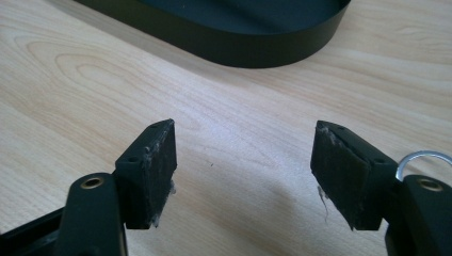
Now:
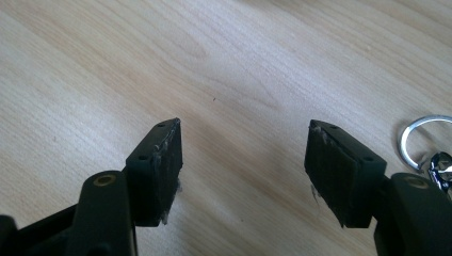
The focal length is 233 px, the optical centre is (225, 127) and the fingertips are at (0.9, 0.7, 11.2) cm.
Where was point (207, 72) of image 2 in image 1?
[203, 141]
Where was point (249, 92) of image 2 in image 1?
[243, 154]
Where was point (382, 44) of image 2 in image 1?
[349, 101]
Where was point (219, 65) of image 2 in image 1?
[213, 134]
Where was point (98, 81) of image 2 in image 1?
[100, 161]
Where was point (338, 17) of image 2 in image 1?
[307, 86]
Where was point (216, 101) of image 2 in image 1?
[214, 166]
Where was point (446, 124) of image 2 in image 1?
[432, 161]
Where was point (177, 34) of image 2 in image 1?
[173, 113]
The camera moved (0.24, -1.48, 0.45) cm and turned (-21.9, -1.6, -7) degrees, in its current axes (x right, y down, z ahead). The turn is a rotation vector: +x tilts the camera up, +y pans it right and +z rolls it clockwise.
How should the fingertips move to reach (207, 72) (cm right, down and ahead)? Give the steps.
In image 1: (203, 141)
Lens distortion: small
Corrected for the turn = (203, 141) rotated by (21.9, 1.6, 7) degrees = (213, 47)
Parallax in y = 47 - 72 = -25 px
Pixels from centre = 47 - 127 = -80 px
Depth = (focal length * move down - pixels from centre * move ahead) / parallax = (233 * (-1.48) - (-80) * 0.45) / (-25) = (-344.84 - (-36)) / (-25) = -308.84 / (-25) = 12.4 cm
Right of the camera = (x - centre x) * depth / focal length = (207 - 225) * 12.4 / 233 = -1.0 cm
Down from the camera = (y - centre y) * depth / focal length = (72 - 127) * 12.4 / 233 = -2.9 cm
Offset = (right, down, depth) - fingertips = (-1.0, -2.9, 12.4) - (0.9, 0.7, 11.2) = (-1.9, -3.6, 1.2) cm
Between the fingers? no
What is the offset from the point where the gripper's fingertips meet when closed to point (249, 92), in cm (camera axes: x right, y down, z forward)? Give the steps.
In image 1: (243, 154)
Lens distortion: small
Corrected for the turn = (243, 154) rotated by (21.9, 1.6, 7) degrees = (252, 66)
Parallax in y = 66 - 92 = -26 px
Pixels from centre = 66 - 127 = -61 px
Depth = (focal length * move down - pixels from centre * move ahead) / parallax = (233 * (-1.48) - (-61) * 0.45) / (-26) = (-344.84 - (-27.45)) / (-26) = -317.39 / (-26) = 12.2 cm
Right of the camera = (x - centre x) * depth / focal length = (249 - 225) * 12.2 / 233 = 1.3 cm
Down from the camera = (y - centre y) * depth / focal length = (92 - 127) * 12.2 / 233 = -1.8 cm
Offset = (right, down, depth) - fingertips = (1.3, -1.8, 12.2) - (0.9, 0.7, 11.2) = (0.4, -2.5, 1.0) cm
Between the fingers? no
